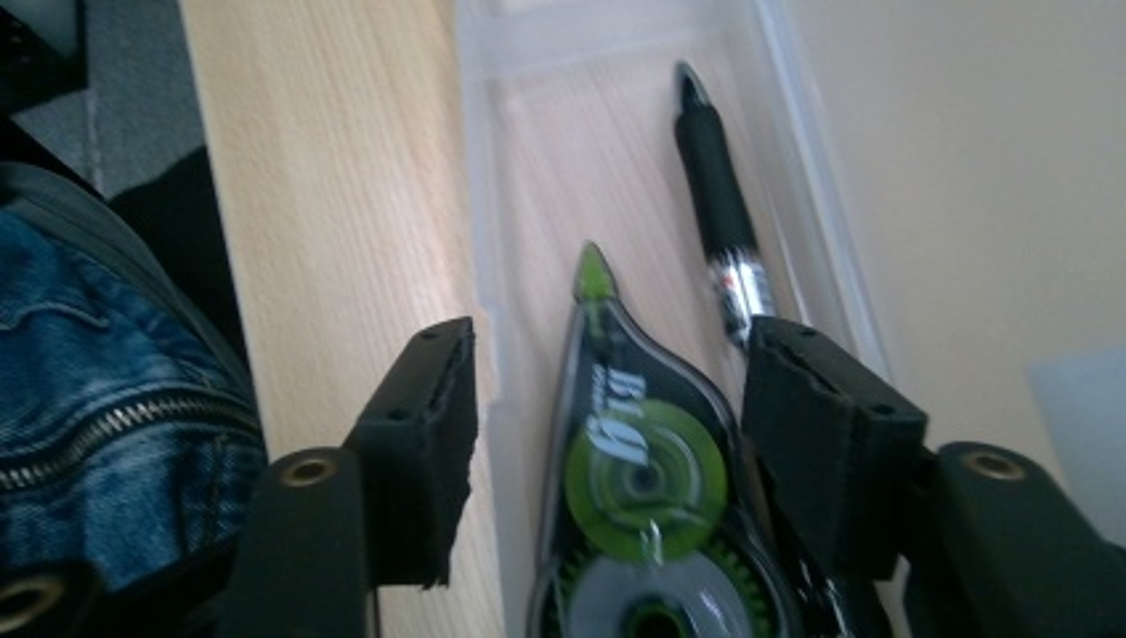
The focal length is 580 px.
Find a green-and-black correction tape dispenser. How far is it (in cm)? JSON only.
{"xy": [643, 466], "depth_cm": 9.0}
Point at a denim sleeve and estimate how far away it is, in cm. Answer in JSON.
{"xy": [118, 410], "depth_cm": 15.8}
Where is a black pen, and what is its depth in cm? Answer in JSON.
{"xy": [718, 187], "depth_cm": 13.2}
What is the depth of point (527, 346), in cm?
13.9
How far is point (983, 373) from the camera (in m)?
0.123
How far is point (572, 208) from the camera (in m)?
0.147
